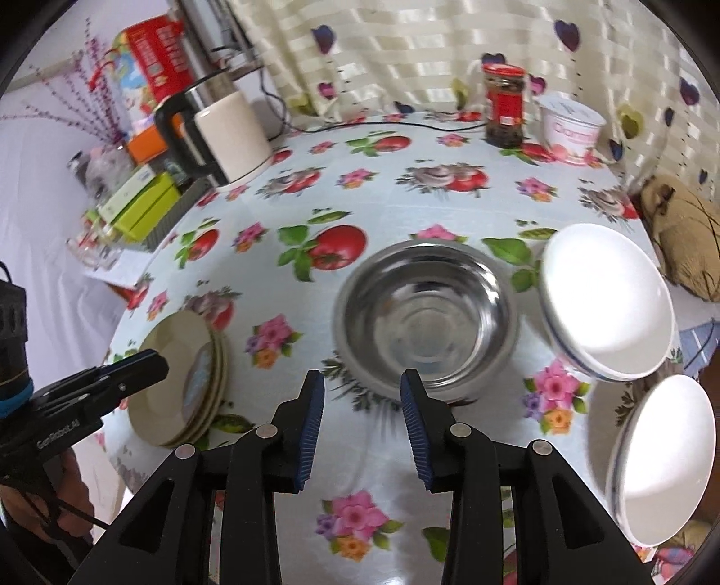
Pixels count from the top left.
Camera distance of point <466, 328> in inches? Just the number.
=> 8
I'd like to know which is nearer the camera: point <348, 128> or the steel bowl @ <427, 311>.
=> steel bowl @ <427, 311>
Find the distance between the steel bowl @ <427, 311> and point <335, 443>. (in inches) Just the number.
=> 5
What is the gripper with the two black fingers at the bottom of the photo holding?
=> It isn't holding anything; there is nothing between its fingers.
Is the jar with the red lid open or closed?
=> Closed
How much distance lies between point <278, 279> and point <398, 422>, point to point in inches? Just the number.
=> 8
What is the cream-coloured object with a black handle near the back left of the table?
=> It is an electric kettle.
